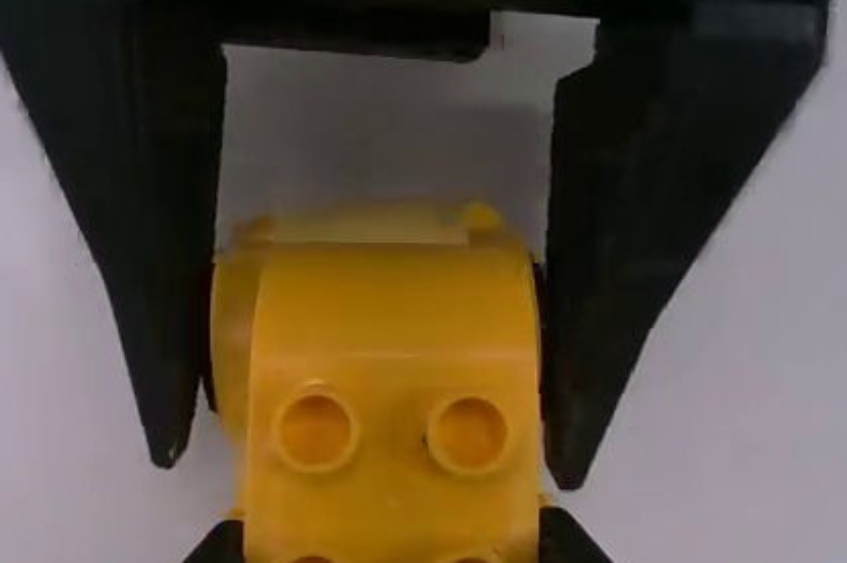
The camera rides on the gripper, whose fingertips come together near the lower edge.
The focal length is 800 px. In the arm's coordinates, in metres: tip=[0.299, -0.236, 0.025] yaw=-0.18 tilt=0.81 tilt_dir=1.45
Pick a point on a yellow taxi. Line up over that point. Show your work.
Yellow taxi: at (392, 488)
Spot straight below the gripper: (393, 559)
Gap right in the picture ≈ 0.001 m
Gap up in the picture ≈ 0.007 m
Picture right, in the arm's axes = (cos(yaw), sin(yaw)) = (cos(-0.18), sin(-0.18)) = (0.984, -0.179)
Picture up, in the arm's axes = (-sin(yaw), cos(yaw)) = (0.179, 0.984)
Move = gap right × picture right + gap up × picture up = 0.001 × (0.984, -0.179) + 0.007 × (0.179, 0.984) = (0.002, 0.007) m
Goal = tip + move = (0.299, -0.236) + (0.002, 0.007) = (0.301, -0.229) m
Length of the move = √(0.002² + 0.007²) = 0.007 m
Lined up before moving (within 0.02 m)? 0.007 < 0.02, so yes
